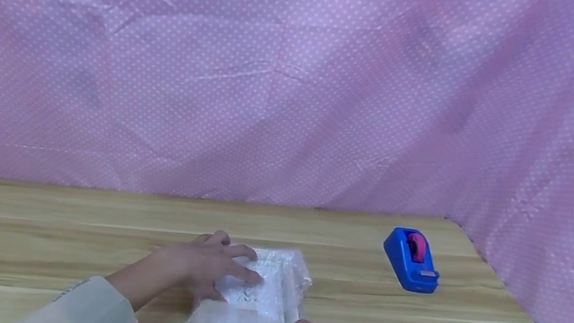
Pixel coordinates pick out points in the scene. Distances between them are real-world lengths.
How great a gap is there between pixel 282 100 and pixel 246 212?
0.909 feet

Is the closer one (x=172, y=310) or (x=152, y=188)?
(x=172, y=310)

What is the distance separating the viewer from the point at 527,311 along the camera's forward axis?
2.125ft

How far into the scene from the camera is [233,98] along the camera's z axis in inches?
22.28

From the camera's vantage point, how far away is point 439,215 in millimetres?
813

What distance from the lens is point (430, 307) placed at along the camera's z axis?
1.994ft

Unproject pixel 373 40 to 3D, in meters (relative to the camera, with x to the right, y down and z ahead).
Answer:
(0.119, -0.190, 0.522)

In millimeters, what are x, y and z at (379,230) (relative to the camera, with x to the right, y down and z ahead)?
(182, 154, 755)

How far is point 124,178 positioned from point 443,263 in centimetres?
62.1

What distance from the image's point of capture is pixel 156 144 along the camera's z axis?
1.988ft

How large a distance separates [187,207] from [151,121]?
207 mm

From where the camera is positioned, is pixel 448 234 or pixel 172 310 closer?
pixel 172 310

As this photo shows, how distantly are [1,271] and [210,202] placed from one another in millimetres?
370

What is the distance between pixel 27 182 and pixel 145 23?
0.438m

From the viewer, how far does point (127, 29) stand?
1.561ft

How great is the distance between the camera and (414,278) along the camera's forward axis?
626 millimetres

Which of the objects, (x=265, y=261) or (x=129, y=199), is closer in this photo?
(x=265, y=261)

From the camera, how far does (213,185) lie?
681 mm

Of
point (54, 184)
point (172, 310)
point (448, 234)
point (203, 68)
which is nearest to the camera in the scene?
point (172, 310)

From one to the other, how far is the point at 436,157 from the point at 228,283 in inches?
17.75

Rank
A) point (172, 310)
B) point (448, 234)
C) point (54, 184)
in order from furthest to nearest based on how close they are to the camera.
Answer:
point (448, 234) > point (54, 184) > point (172, 310)

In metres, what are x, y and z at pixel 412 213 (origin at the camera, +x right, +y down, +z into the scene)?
(0.260, 0.123, 0.803)

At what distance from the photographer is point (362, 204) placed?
76.8cm
